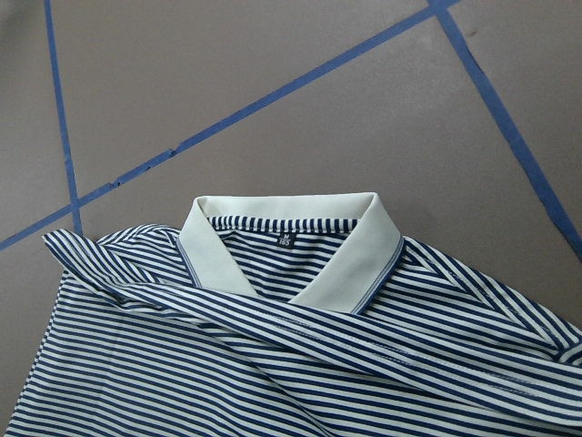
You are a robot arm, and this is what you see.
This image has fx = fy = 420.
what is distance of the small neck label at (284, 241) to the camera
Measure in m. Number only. 0.332
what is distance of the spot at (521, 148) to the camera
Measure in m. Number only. 0.291
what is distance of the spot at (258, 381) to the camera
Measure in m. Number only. 0.315
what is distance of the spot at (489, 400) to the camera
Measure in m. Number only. 0.258
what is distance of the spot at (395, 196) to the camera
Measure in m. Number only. 0.317
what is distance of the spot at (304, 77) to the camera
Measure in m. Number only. 0.372
